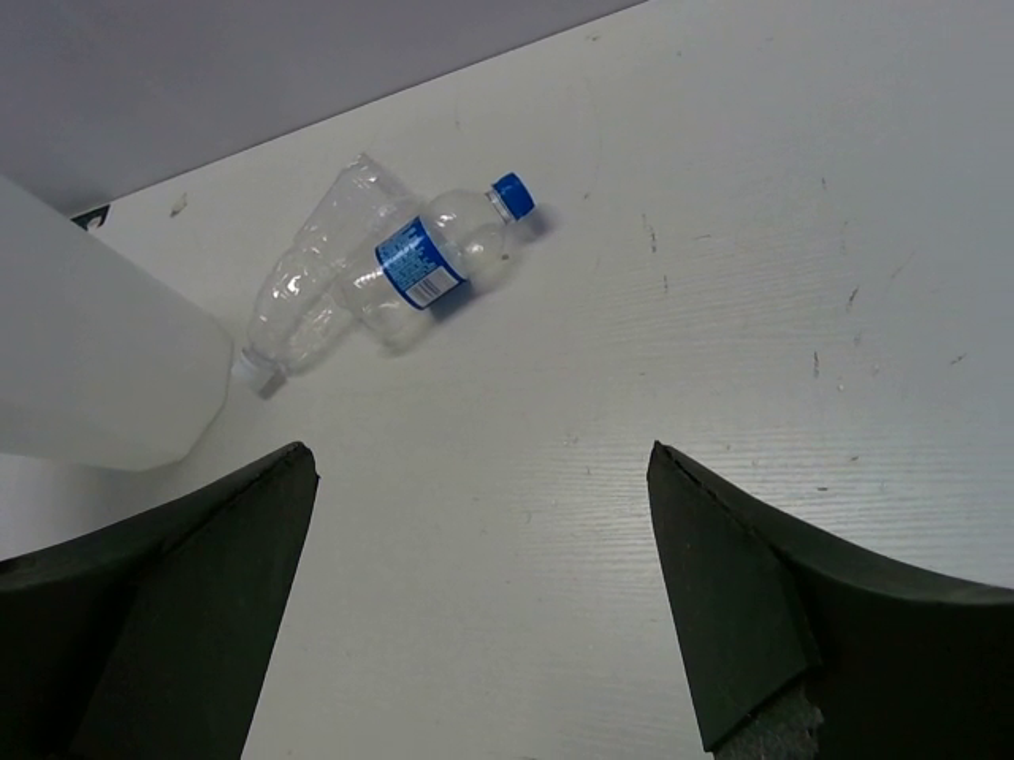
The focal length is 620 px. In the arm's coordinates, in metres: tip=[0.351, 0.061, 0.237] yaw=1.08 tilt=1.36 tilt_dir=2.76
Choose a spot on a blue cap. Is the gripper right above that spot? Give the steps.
Blue cap: at (512, 190)
Where the gripper would land: (684, 584)
Offset right in the picture ≈ -0.076 m
Offset up in the picture ≈ 0.260 m
Picture right, in the arm's axes = (cos(yaw), sin(yaw)) = (cos(1.08), sin(1.08)) = (0.471, 0.882)
Picture up, in the arm's axes = (-sin(yaw), cos(yaw)) = (-0.882, 0.471)
Move = offset right × picture right + offset up × picture up = -0.076 × (0.471, 0.882) + 0.260 × (-0.882, 0.471) = (-0.265, 0.055) m
Goal = tip + move = (0.351, 0.061) + (-0.265, 0.055) = (0.086, 0.116) m
Distance to move = √((-0.265)² + 0.055²) = 0.271 m
Lined up (within 0.02 m)? 0.271 ≥ 0.02, so no
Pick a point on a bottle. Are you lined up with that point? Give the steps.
Bottle: at (382, 285)
Where the gripper would land: (684, 584)
Offset right in the picture ≈ -0.186 m
Offset up in the picture ≈ 0.219 m
Picture right, in the arm's axes = (cos(yaw), sin(yaw)) = (cos(1.08), sin(1.08)) = (0.471, 0.882)
Picture up, in the arm's axes = (-sin(yaw), cos(yaw)) = (-0.882, 0.471)
Move = offset right × picture right + offset up × picture up = -0.186 × (0.471, 0.882) + 0.219 × (-0.882, 0.471) = (-0.281, -0.061) m
Goal = tip + move = (0.351, 0.061) + (-0.281, -0.061) = (0.070, 0.000) m
Distance to move = √((-0.281)² + (-0.061)²) = 0.288 m
Lined up (within 0.02 m)? 0.288 ≥ 0.02, so no
